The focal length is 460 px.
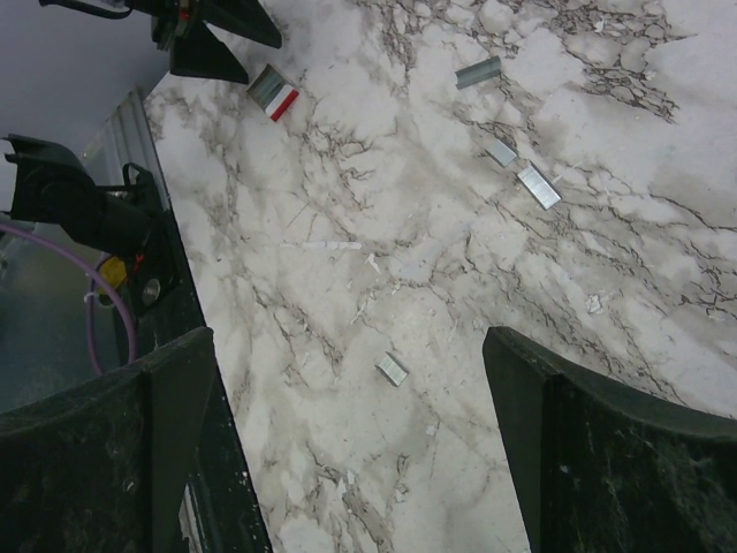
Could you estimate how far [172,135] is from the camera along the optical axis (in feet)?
1.90

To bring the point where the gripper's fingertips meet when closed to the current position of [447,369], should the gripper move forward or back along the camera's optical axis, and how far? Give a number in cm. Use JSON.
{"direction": "forward", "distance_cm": 14.2}

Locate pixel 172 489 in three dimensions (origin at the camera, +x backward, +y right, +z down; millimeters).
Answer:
(-113, -50, 53)

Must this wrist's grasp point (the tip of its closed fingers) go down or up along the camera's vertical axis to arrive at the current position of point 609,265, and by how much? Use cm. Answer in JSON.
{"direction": "up", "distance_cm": 2.6}

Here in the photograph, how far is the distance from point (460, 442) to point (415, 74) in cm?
29.2

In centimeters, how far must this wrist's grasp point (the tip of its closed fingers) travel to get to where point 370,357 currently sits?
18.0

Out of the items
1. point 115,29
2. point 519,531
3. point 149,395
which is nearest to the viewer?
point 149,395

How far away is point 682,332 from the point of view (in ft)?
0.75

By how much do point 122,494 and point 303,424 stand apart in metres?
0.26

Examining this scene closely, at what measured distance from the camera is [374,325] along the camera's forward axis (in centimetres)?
33.0

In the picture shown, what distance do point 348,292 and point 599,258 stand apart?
0.580ft

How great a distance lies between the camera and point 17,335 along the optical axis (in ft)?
2.14

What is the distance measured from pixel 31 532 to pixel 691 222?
290 millimetres

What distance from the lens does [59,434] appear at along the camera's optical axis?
71 millimetres

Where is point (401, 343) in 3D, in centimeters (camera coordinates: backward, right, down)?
(-31.4, 2.1, 4.5)

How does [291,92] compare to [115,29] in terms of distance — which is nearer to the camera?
[291,92]

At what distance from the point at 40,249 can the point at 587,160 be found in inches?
30.39

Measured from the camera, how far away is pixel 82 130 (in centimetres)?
69.7

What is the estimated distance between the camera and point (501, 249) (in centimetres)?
29.4

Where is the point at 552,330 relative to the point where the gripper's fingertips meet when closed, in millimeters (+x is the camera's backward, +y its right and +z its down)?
(-114, 112, 12)

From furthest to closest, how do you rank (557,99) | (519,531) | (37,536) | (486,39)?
(486,39) > (557,99) > (519,531) > (37,536)

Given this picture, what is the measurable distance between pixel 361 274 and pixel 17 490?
29.2 cm

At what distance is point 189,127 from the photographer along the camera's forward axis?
1.843ft

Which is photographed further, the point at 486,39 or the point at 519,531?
the point at 486,39

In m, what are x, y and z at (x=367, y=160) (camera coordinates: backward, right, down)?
(-0.381, -0.002, -0.099)

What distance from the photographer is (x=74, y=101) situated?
2.170 ft

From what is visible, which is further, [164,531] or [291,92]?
[291,92]
